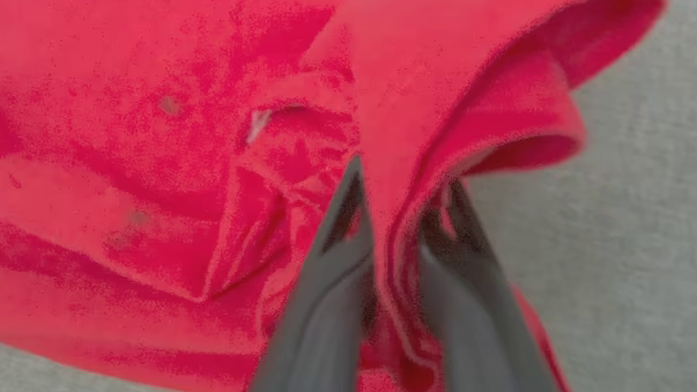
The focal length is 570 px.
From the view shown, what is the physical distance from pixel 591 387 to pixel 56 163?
166mm

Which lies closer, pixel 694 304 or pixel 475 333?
pixel 475 333

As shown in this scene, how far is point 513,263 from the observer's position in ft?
0.51

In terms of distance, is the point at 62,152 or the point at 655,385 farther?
the point at 62,152

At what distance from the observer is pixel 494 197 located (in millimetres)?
154

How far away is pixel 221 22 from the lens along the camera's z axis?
0.16 metres

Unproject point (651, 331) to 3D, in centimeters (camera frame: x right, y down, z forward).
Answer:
(8.1, 3.6, 14.8)

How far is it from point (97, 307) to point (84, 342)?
0.01 meters

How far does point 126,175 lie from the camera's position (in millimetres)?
171

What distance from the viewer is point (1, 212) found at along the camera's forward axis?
17.6cm

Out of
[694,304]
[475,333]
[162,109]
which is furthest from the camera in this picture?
[162,109]

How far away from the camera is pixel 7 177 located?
0.17 m

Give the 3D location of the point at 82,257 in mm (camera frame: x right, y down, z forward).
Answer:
(-78, 17, 175)

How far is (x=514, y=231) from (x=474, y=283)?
86 millimetres

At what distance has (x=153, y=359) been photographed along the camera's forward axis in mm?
174

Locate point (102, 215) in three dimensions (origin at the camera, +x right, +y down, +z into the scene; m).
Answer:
(-0.070, 0.005, 0.168)

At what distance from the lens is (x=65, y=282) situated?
177mm

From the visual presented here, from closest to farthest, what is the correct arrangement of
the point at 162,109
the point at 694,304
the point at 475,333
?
1. the point at 475,333
2. the point at 694,304
3. the point at 162,109

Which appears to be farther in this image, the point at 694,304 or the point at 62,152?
the point at 62,152

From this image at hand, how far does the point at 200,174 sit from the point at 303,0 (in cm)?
5.8

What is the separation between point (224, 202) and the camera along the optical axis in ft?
0.54

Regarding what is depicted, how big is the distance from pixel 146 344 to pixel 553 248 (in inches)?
4.68

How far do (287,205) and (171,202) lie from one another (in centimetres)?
3.7
